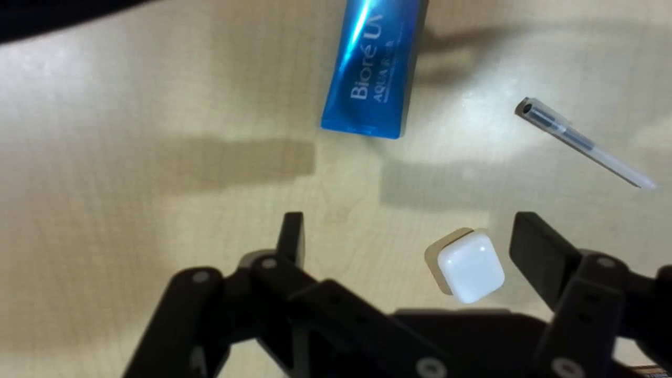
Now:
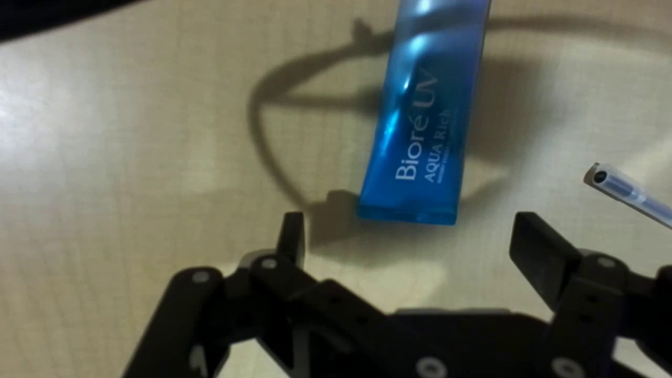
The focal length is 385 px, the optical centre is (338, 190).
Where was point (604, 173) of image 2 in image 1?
[530, 105]
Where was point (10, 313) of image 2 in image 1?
[61, 183]
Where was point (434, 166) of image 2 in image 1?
[381, 88]
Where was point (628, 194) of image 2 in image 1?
[549, 124]
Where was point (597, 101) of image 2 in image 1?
[529, 43]
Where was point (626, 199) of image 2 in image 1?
[550, 129]
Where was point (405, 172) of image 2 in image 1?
[358, 92]
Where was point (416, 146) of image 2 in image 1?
[366, 70]
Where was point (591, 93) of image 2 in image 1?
[523, 36]
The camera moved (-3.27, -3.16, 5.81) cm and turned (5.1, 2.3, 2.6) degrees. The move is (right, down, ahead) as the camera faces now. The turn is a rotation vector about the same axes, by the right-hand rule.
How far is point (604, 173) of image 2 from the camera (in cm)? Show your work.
Match in image 1: (530, 105)
Lens distortion: small
Without the rotation = (530, 105) rotated by (-5.1, -2.3, -2.6) degrees = (505, 134)
Disparity in x = 505 - 604 = -99 px
Pixels from centre = 505 - 338 = 167 px
Depth = (focal length * move right - pixels from centre * move ahead) / disparity = (385 * (-3.27) - 167 * 5.81) / (-99) = (-1258.95 - 970.27) / (-99) = -2229.22 / (-99) = 22.5 cm
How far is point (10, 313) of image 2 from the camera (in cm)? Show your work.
Match in image 1: (61, 183)
Lens distortion: small
Without the rotation = (61, 183) rotated by (-5.1, -2.3, -2.6) degrees = (36, 231)
Disparity in y = 231 - 313 = -82 px
Pixels from centre = 231 - 190 = 41 px
Depth = (focal length * move down - pixels from centre * move ahead) / disparity = (385 * (-3.16) - 41 * 5.81) / (-82) = (-1216.6 - 238.21) / (-82) = -1454.81 / (-82) = 17.7 cm
